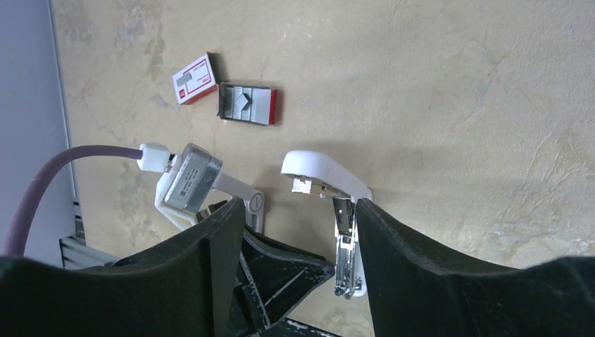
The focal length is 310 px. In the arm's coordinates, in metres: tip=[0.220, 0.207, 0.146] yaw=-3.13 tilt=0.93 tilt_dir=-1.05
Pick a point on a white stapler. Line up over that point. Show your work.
White stapler: at (323, 179)
Where the gripper would land: (388, 175)
Gap right in the image ≈ -0.007 m
Gap up in the image ≈ 0.007 m
Image right, in the arm's axes = (cos(yaw), sin(yaw)) = (cos(-3.13), sin(-3.13)) = (-1.000, -0.012)
Image up, in the arm's axes = (-sin(yaw), cos(yaw)) = (0.012, -1.000)
Move = gap right × image right + gap up × image up = -0.007 × (-1.000, -0.012) + 0.007 × (0.012, -1.000) = (0.007, -0.007) m
Target = tip + move = (0.220, 0.207) + (0.007, -0.007) = (0.227, 0.200) m
Distance to move = √(0.007² + (-0.007)²) = 0.010 m
Lined up already (within 0.02 m)? 0.010 < 0.02, so yes
